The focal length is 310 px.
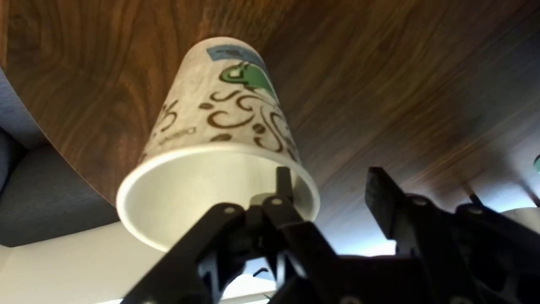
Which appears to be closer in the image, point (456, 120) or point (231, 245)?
point (231, 245)

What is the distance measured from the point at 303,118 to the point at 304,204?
119mm

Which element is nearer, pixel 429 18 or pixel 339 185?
pixel 429 18

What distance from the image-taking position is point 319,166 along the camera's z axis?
0.29 metres

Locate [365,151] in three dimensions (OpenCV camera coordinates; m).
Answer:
(0.084, -0.002, 0.277)

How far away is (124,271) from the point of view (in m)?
1.02

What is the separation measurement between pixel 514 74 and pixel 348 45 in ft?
0.42

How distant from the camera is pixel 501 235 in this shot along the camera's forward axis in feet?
0.34

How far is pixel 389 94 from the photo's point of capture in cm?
23.3

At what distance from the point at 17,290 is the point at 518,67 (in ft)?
4.87

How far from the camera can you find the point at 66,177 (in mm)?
1007

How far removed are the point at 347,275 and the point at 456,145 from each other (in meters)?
0.25

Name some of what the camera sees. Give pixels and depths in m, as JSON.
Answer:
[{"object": "cup", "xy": [223, 109], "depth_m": 0.128}]

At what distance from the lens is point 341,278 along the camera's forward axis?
2.97 inches

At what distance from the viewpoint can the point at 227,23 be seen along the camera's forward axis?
18.9cm

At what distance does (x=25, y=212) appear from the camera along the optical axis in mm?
1053

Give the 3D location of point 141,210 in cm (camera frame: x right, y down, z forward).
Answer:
(-6.0, 2.6, 14.3)

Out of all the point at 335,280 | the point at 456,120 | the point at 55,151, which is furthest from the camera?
the point at 55,151
